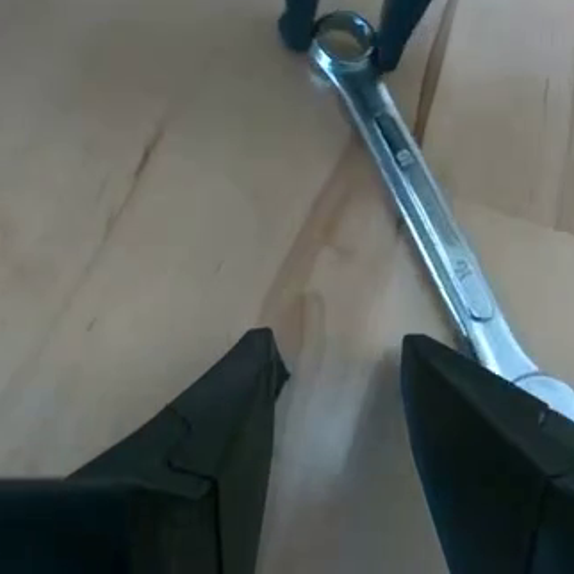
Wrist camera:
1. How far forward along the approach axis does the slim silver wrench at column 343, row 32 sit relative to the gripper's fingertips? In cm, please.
roughly 4.9 centimeters
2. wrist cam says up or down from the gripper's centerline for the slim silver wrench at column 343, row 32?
up
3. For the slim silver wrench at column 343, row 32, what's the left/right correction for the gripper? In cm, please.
0.3 centimeters to the right
